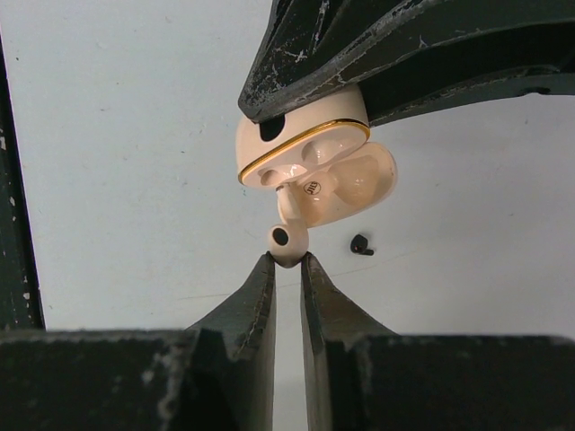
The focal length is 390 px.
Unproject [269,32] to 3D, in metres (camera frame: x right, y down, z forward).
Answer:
(-0.006, -0.058, 0.123)

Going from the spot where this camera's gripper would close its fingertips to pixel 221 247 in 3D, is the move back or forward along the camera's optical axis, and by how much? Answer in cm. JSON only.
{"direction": "forward", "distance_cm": 16.1}

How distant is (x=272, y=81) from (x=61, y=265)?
0.737 feet

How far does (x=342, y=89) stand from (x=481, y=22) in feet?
0.146

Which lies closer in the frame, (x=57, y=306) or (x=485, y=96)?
(x=485, y=96)

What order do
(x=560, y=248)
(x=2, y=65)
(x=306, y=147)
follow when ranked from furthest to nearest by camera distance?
(x=560, y=248), (x=2, y=65), (x=306, y=147)

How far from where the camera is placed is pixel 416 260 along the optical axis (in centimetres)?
40.0

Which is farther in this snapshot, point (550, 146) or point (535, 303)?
point (535, 303)

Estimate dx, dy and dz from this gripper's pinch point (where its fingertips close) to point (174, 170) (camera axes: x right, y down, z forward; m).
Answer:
(-0.081, -0.050, 0.128)

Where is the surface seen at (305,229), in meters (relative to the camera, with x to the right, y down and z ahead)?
(0.007, 0.005, 0.144)

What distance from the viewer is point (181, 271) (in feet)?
0.996

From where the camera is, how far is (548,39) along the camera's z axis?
0.301 ft

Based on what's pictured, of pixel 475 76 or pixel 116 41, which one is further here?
pixel 116 41

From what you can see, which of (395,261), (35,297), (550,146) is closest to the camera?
(35,297)

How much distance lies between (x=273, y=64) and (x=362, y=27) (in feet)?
0.121

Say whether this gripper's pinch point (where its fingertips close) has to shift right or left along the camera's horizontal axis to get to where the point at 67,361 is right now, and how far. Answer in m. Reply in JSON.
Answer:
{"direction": "left", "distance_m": 0.019}

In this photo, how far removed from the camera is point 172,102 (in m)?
0.263

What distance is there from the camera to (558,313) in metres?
0.546

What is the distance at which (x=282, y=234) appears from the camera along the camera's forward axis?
0.456ft

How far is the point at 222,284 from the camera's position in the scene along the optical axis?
321 millimetres

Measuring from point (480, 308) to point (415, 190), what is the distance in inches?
7.99

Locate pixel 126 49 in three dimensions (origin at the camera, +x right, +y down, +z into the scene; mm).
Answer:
(-102, -104, 243)

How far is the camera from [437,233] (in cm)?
39.9

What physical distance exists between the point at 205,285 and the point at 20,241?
0.131m

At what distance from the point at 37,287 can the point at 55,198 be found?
6.6cm

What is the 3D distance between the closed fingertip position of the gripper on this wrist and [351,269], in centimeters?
23.2

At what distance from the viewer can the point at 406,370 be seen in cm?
3.2
